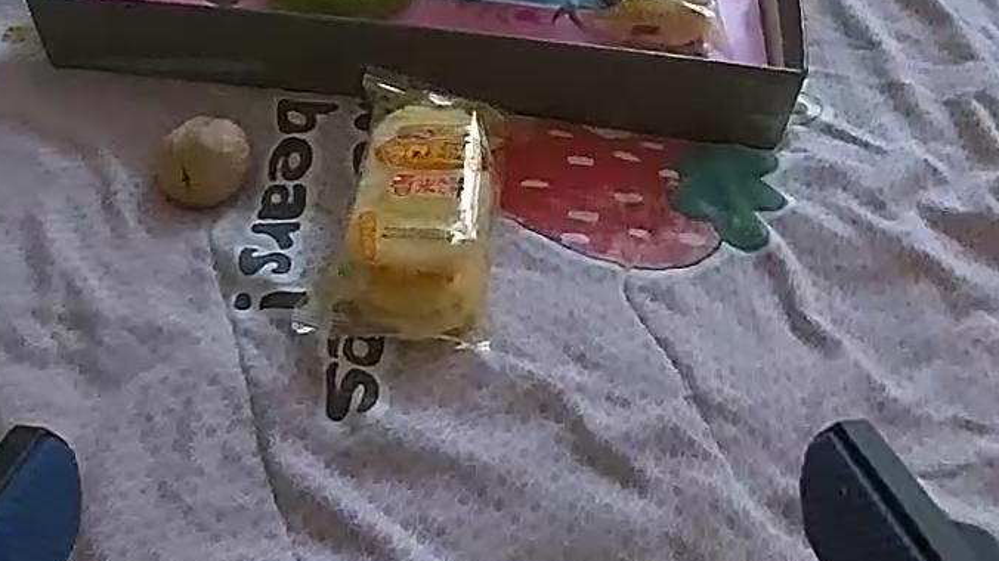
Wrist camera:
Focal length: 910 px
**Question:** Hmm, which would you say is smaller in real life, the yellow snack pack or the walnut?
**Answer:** the walnut

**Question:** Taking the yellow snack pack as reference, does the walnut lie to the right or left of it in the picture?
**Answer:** left

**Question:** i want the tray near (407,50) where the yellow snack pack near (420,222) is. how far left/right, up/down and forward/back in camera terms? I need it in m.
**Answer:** right 0.007 meters, down 0.058 meters, back 0.065 meters

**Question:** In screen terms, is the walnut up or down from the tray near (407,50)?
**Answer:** down

